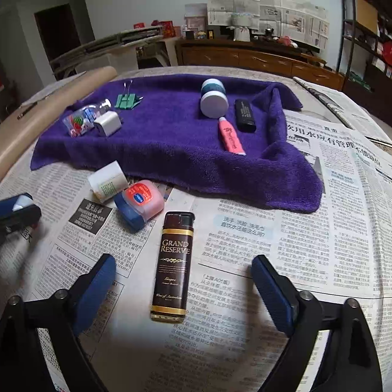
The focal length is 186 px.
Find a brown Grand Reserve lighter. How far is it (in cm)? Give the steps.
Location: (174, 265)
Edge pixels: (157, 265), (190, 268)
Size in the image = sqrt((190 - 157)**2 + (268 - 265)**2) = 33 px
Actual size ~ 2.2 cm
Distance = focal length * actual size / size in the image = 186 * 2.2 / 33 = 12.4 cm
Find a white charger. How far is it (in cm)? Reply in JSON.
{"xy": [108, 123], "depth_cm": 21.5}
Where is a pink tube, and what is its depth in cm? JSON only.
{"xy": [229, 137], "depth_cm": 17.8}
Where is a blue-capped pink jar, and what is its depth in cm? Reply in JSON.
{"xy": [139, 203], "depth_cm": 13.9}
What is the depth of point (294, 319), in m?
0.056
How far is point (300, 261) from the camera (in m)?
0.117
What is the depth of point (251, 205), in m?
0.150
